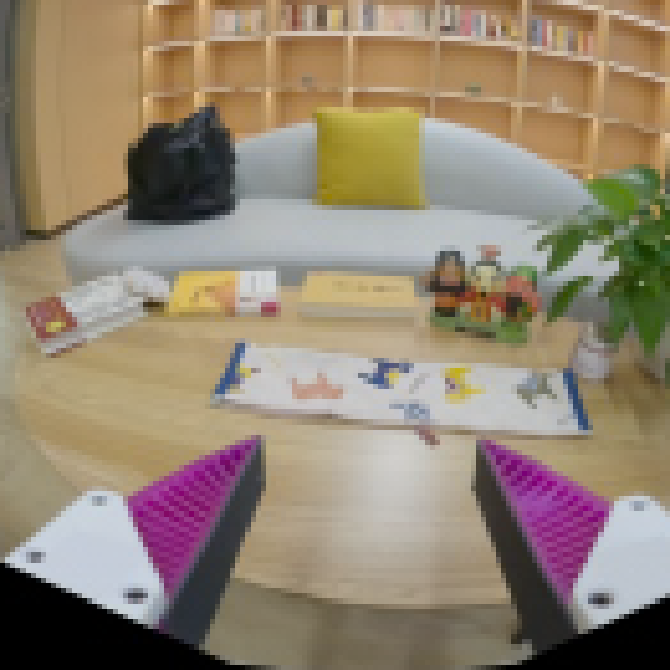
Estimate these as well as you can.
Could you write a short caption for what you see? A robot gripper reaches toward a patterned cloth on a wooden table in a cosy reading lounge.
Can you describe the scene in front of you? I'm looking over a wooden table with books, a patterned cloth, a set of colourful figurines and a leafy plant near its right side. Behind it is a pale curved sofa holding a black bag and a yellow cushion. Tall wooden shelves with some books fill the back wall.
which of the pale sofa located at x=314, y=217 and the round wooden table located at x=365, y=473 does the camera see from farther away pale sofa
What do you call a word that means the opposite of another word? A word with the opposite meaning is called an antonym.
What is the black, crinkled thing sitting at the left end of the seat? A black bag
Please report the distance between the lens and the yellow cushion located at x=370, y=161. Use centimeters. Digits only. 151
